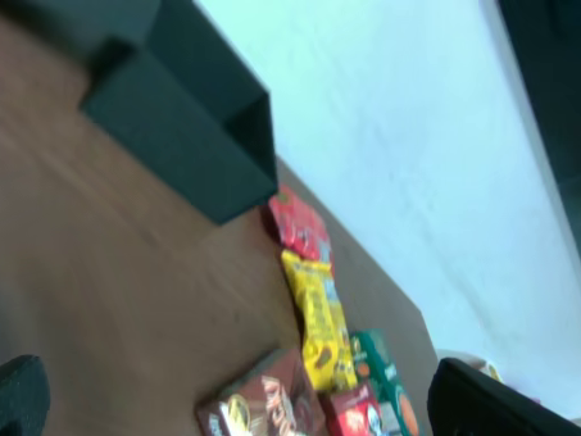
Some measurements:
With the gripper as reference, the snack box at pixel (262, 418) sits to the right.
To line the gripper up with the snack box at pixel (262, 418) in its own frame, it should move 0.021 m to the right and 0.193 m down.
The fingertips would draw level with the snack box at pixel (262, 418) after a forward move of 0.149 m.
